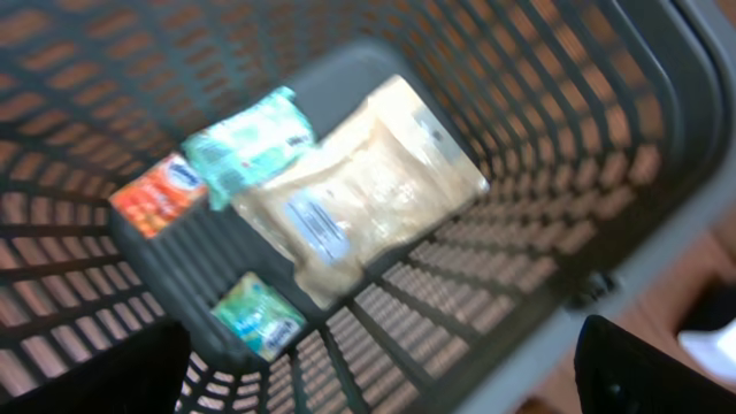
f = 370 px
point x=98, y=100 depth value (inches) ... 9.8
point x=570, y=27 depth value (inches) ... 10.0
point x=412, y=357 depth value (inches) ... 8.7
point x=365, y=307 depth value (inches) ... 13.5
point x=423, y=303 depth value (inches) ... 10.8
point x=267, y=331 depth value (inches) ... 13.8
